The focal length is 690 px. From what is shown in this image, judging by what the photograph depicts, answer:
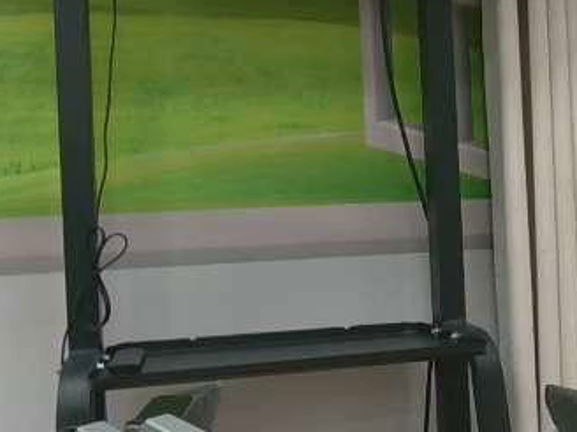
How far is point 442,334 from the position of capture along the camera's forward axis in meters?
0.984

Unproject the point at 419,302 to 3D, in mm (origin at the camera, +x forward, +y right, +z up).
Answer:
(1126, 218, -145)

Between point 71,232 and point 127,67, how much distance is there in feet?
0.972

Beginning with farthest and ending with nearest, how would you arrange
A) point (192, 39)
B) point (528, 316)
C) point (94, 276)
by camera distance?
point (192, 39)
point (528, 316)
point (94, 276)

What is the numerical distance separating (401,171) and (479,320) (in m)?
0.282

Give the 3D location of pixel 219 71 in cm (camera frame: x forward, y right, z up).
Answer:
(109.7, -10.6, 22.5)

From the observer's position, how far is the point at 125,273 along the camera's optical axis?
1073 millimetres

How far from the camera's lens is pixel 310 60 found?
1114 millimetres

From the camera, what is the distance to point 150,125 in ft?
3.548

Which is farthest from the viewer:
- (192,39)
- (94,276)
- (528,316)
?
(192,39)

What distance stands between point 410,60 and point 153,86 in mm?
410

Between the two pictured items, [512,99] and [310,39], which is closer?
[512,99]

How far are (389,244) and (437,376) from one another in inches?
9.02

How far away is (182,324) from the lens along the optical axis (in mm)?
1079

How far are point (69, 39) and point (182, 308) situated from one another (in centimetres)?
41.9

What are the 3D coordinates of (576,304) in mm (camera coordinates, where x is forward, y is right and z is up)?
(997, 432, -134)

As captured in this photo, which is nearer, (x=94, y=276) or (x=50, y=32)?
(x=94, y=276)

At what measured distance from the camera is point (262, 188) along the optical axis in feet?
3.604

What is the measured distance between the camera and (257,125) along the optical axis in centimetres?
110.1

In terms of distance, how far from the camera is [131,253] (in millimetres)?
1075

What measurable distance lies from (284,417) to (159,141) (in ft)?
1.555

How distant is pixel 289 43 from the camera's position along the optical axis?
111.2 centimetres

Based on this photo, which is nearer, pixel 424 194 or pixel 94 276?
pixel 94 276
